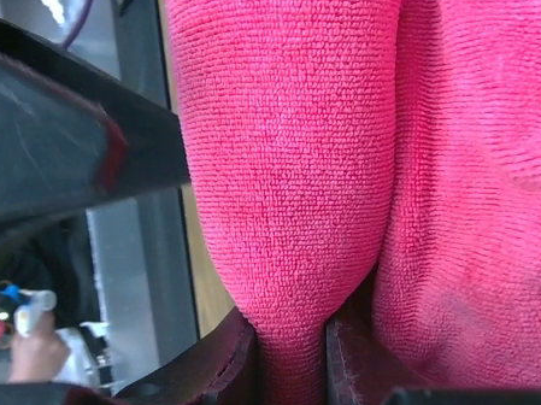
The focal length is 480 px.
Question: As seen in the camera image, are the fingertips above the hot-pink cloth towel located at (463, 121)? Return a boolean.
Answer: False

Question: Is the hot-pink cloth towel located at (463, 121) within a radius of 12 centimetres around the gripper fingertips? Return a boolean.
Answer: True

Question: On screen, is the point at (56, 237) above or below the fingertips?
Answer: Above

